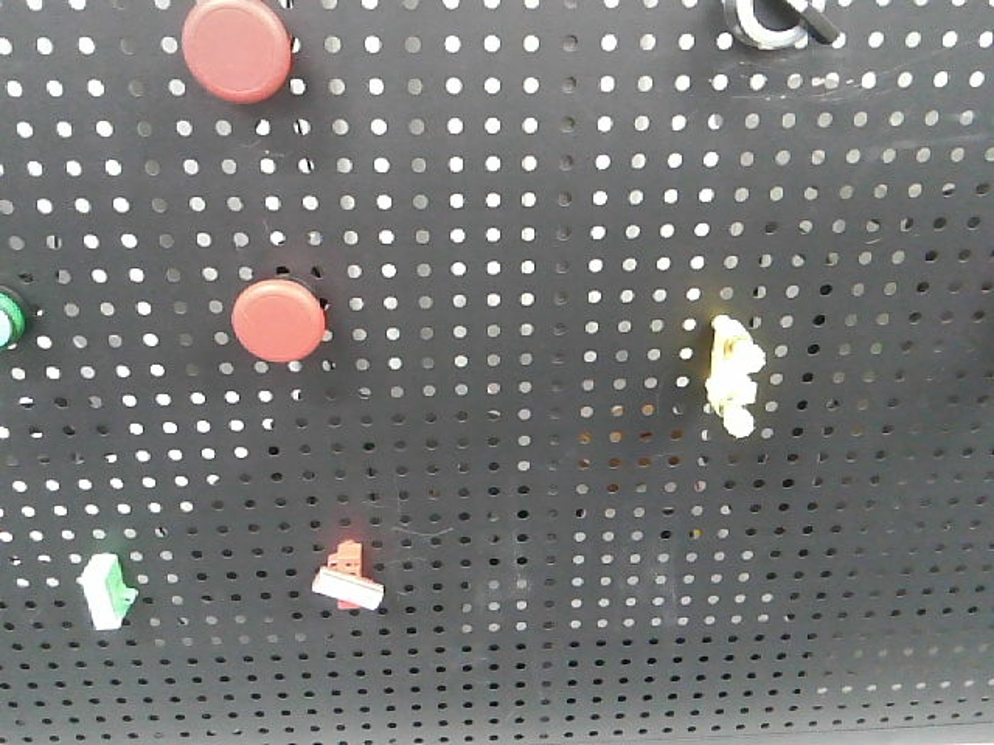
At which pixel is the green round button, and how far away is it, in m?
(13, 314), 0.332 m
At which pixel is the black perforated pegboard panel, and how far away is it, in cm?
(521, 230), 34.2 cm
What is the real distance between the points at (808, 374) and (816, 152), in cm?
11.2
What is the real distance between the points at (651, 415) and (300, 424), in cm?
17.6
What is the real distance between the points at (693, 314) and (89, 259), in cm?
27.6
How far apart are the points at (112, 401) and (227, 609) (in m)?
0.138
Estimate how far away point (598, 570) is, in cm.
43.2
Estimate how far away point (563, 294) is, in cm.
35.9
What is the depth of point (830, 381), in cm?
39.1
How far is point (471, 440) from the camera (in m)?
0.391
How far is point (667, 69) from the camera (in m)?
0.317
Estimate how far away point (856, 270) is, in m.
0.363
